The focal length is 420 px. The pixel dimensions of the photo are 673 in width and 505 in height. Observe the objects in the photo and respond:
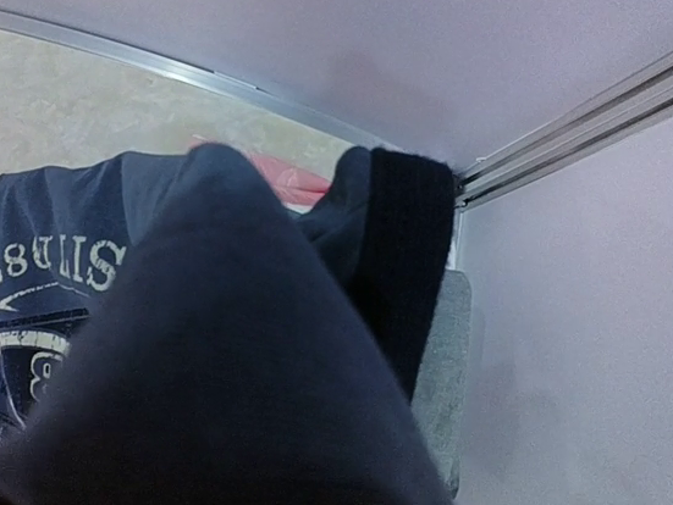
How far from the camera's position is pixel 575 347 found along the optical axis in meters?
0.281

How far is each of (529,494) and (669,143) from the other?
0.286m

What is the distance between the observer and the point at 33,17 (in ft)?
0.910

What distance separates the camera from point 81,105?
0.941 feet

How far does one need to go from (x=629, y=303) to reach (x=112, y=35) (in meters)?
0.479

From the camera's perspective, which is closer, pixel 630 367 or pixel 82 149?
pixel 630 367

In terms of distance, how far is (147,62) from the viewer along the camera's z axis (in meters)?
0.316

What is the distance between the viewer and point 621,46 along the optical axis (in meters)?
0.226

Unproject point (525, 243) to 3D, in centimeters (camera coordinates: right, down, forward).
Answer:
(18.1, -0.8, 37.2)

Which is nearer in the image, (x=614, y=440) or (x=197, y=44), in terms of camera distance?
(x=614, y=440)

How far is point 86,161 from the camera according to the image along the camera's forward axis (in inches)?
11.13

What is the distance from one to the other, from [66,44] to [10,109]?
0.262 ft

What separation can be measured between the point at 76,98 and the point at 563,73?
39.6 cm

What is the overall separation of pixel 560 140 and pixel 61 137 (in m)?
0.424

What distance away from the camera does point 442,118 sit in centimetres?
36.3

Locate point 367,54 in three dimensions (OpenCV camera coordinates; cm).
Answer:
(2.5, -15.5, 30.2)

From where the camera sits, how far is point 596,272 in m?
0.284

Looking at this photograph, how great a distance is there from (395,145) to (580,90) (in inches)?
7.56

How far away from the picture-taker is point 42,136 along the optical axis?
0.884ft

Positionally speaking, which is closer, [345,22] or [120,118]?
[345,22]

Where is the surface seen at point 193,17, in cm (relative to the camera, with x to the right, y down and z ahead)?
(-11.4, -18.9, 28.5)
